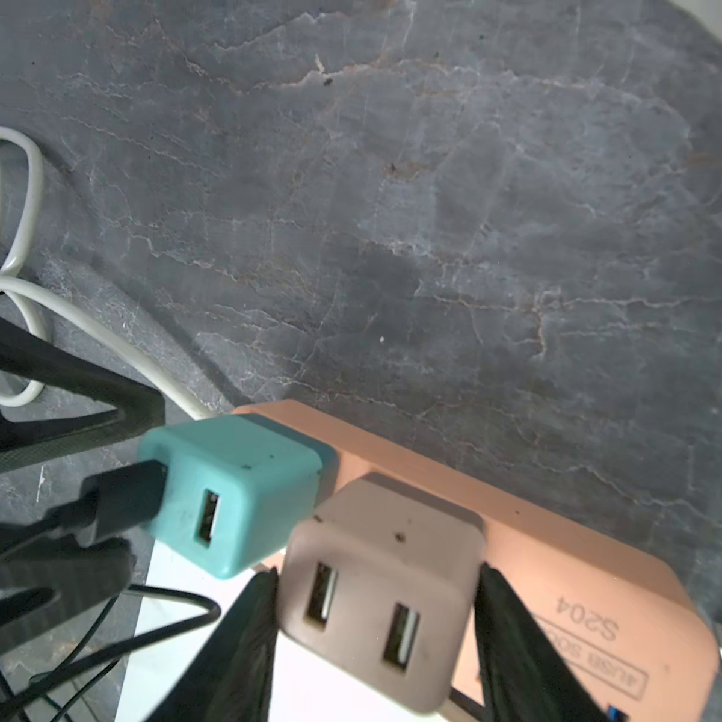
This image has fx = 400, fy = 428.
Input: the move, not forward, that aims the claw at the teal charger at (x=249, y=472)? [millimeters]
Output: left by 32 mm, up by 21 mm
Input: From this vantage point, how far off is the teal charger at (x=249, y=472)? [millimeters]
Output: 99 mm
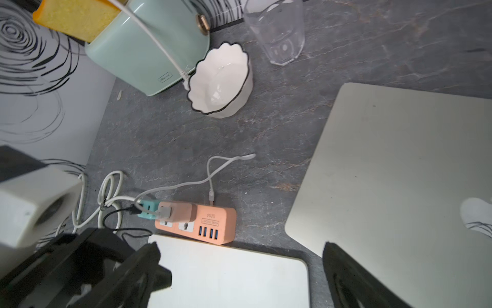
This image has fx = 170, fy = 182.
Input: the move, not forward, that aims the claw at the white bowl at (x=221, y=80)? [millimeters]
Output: left by 46 mm, up by 53 mm
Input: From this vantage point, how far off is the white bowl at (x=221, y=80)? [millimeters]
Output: 364 mm
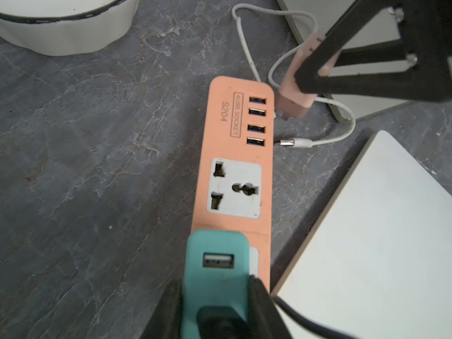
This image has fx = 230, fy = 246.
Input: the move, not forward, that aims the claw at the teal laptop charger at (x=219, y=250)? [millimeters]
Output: right by 2 mm, up by 15 mm
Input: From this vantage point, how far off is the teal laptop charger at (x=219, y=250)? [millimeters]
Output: 93 mm
